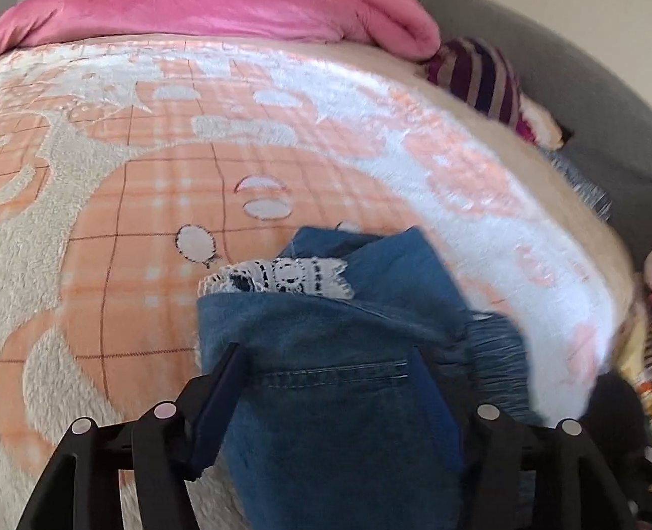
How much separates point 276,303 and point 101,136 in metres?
0.240

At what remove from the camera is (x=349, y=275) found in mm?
167

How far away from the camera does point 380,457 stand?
0.100 metres

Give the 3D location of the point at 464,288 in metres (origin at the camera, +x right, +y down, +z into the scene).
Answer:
(0.116, 0.019, 0.238)

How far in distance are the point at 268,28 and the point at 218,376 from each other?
813mm

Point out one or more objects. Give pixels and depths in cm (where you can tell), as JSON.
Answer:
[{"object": "pants", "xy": [346, 425], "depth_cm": 10.6}, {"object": "pink duvet", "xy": [211, 8]}]

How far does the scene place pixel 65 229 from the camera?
14.6 cm

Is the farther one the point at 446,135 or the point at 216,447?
the point at 446,135

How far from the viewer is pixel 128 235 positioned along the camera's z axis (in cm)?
16.3

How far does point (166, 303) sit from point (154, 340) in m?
0.023

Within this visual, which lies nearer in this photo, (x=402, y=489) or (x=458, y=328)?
(x=402, y=489)

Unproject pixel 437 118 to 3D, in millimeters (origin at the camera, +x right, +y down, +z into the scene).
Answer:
(202, -267, 491)

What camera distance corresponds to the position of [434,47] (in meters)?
1.005

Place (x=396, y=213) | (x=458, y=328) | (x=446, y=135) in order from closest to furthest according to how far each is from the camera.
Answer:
(x=458, y=328) → (x=396, y=213) → (x=446, y=135)

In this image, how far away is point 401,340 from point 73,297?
0.174 meters

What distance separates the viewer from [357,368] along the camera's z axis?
119 mm

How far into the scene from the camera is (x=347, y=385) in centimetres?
11.4

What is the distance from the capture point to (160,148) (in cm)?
22.1
